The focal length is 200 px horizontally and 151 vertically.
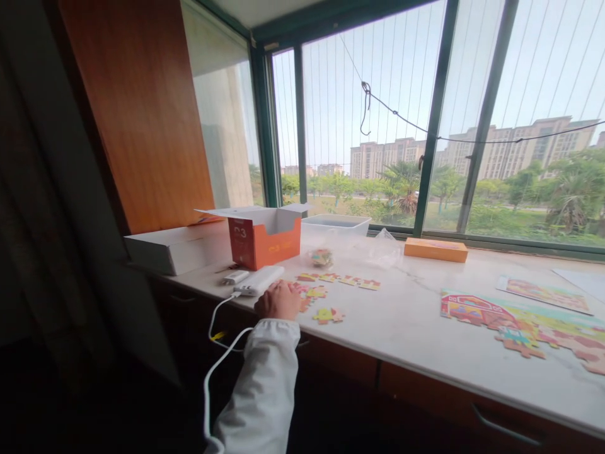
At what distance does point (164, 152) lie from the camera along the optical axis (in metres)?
0.83

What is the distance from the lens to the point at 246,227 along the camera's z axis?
2.129 ft

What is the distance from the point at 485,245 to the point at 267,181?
129.2cm

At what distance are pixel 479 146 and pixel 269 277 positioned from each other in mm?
1061

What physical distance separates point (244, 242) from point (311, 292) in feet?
0.98

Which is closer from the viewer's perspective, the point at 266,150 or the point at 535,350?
the point at 535,350

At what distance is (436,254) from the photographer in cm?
67.3

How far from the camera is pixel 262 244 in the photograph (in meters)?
0.68

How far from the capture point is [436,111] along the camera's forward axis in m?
0.69

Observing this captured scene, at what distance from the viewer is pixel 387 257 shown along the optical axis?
2.345ft

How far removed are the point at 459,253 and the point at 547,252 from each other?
1.462ft

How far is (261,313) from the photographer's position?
1.381ft

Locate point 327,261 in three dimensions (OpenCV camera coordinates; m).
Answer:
(0.086, 0.153, 0.677)

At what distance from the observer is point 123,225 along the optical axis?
2.864 ft

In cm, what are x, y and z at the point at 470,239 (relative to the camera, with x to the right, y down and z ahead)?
(79.2, 8.1, 79.7)

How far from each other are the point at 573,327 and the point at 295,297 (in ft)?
1.91

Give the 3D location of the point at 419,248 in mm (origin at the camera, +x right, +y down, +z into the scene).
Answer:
(451, 113, 701)

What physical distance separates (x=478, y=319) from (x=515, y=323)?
7.4 centimetres

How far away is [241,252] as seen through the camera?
0.72m
